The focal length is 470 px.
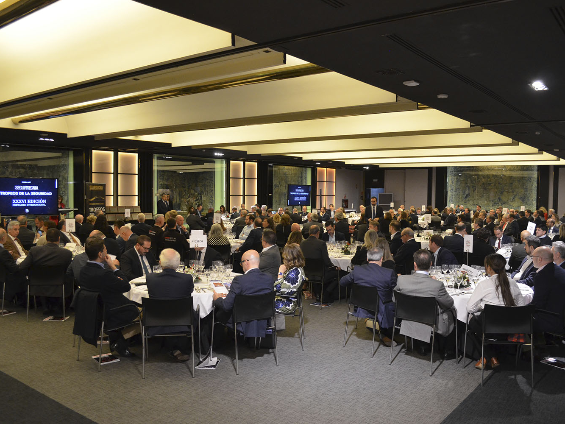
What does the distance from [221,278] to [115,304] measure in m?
1.40

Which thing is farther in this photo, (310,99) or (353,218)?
(353,218)

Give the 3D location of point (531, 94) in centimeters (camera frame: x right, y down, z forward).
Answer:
(274, -129, 514)

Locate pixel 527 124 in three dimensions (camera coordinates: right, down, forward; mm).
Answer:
(3854, -1368, 7328)

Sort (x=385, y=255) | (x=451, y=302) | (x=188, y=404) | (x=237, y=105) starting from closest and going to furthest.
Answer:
(x=188, y=404) → (x=451, y=302) → (x=385, y=255) → (x=237, y=105)

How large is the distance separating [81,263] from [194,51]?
316 centimetres

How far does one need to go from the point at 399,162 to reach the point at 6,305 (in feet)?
53.7

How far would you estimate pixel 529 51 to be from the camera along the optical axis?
11.8 feet

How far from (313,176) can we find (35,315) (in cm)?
1713

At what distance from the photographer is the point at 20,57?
6401mm

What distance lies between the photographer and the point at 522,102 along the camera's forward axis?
5.59 meters

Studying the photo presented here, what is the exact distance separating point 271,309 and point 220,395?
103cm

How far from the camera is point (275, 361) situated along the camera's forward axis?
529 cm

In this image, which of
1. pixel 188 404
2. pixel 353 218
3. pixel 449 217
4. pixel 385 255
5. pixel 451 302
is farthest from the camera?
pixel 353 218

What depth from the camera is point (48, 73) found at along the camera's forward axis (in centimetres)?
631

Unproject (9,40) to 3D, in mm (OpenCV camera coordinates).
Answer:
(-3361, -2115, 5936)

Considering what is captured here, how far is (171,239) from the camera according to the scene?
8666 mm

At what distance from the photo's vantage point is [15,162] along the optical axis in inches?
511

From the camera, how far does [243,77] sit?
688 cm

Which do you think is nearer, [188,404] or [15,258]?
[188,404]

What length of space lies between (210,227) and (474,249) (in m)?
8.52

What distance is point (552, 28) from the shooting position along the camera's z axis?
3.07m

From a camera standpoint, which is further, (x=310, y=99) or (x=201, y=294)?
(x=310, y=99)
